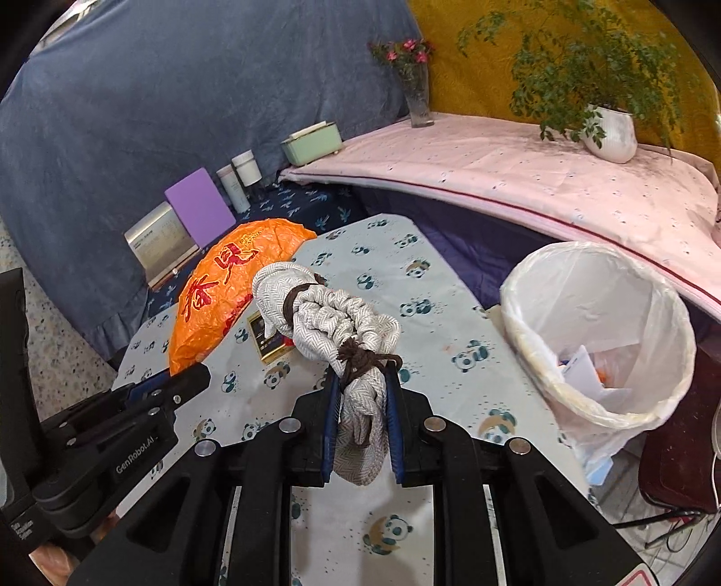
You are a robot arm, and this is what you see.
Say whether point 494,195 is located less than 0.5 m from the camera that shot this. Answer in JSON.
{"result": true}
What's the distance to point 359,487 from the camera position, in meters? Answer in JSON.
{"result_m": 0.186}
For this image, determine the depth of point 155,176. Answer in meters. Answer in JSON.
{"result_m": 0.691}
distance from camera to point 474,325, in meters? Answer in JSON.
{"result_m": 0.265}
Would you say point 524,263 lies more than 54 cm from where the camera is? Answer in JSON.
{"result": false}
